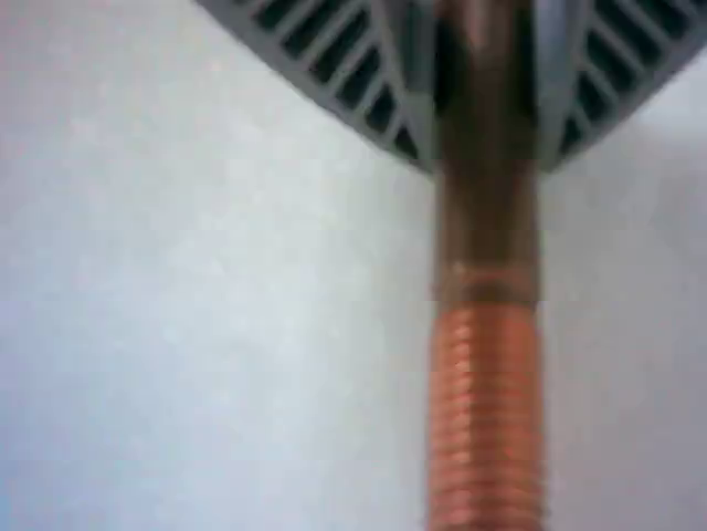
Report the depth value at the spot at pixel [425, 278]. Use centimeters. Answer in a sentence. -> Measured from the camera, the spot at pixel [425, 278] is 13.0 cm away.
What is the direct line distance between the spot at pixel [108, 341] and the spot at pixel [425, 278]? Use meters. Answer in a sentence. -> A string stretched from the spot at pixel [108, 341] to the spot at pixel [425, 278] would measure 0.094 m.
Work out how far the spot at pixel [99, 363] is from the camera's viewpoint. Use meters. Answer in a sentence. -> Relative to the camera, the spot at pixel [99, 363] sits at a depth of 0.154 m.
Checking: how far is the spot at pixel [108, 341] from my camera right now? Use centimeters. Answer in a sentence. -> The spot at pixel [108, 341] lies at roughly 14.9 cm from the camera.
